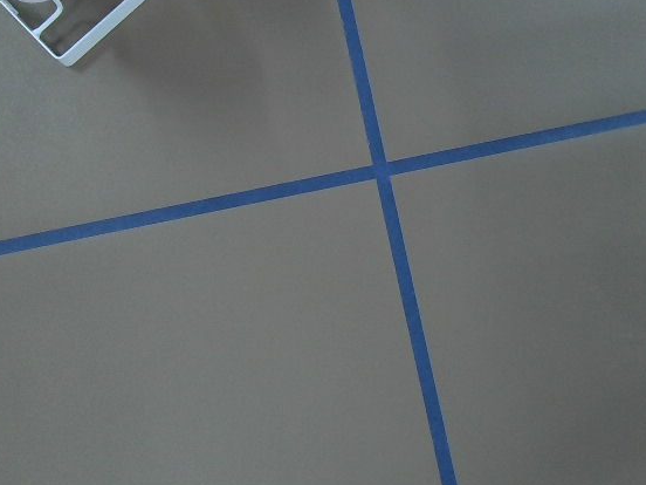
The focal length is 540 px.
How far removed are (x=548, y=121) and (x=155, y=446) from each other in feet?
1.17

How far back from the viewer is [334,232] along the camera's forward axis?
0.38m

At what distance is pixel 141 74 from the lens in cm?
39.4

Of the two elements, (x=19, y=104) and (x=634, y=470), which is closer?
(x=634, y=470)

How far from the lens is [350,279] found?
0.38 m

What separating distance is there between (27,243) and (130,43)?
160 millimetres

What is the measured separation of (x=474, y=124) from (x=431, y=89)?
40 mm

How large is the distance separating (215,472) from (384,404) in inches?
4.89

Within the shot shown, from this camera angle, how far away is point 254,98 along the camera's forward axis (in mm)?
391

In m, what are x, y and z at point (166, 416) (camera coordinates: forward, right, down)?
(0.381, -0.107, 0.120)

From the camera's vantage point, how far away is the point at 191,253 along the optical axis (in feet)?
1.27

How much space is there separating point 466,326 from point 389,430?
0.09 meters

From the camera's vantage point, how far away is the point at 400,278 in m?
0.38

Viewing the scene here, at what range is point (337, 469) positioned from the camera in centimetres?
37.5

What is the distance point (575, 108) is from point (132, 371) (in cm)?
36.3

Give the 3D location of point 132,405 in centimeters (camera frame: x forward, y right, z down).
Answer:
(38.2, -13.1, 11.3)

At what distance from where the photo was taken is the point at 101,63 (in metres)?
0.40

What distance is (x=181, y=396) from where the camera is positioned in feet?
1.25

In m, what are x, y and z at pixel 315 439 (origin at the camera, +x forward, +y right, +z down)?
(0.377, -0.005, 0.135)
